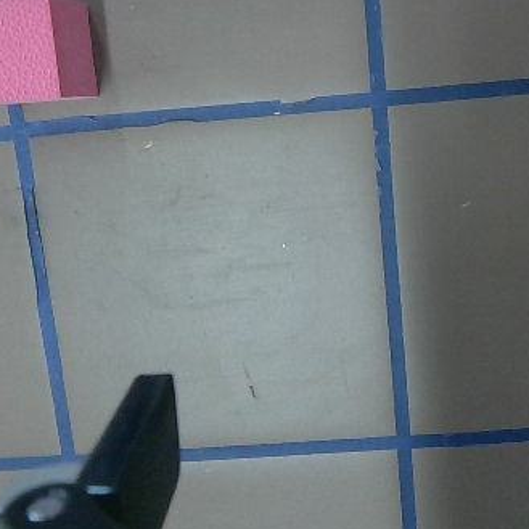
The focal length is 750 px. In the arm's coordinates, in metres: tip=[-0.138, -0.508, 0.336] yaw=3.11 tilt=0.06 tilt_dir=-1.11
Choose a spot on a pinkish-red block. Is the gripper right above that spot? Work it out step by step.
Pinkish-red block: pixel (21, 47)
Spot straight below the gripper: (392, 182)
Gap right in the image: about -0.214 m
Gap up in the image: about 0.087 m
Image right, in the arm's axes = (cos(yaw), sin(yaw)) = (cos(3.11), sin(3.11)) = (-1.000, 0.032)
Image up, in the arm's axes = (-sin(yaw), cos(yaw)) = (-0.032, -1.000)
Move = gap right * image right + gap up * image up = -0.214 * (-1.000, 0.032) + 0.087 * (-0.032, -1.000) = (0.211, -0.094) m
Goal = tip + move = (-0.138, -0.508) + (0.211, -0.094) = (0.073, -0.602) m
Distance to move = sqrt(0.211^2 + (-0.094)^2) = 0.231 m
Lined up (within 0.02 m)? 0.231 >= 0.02, so no
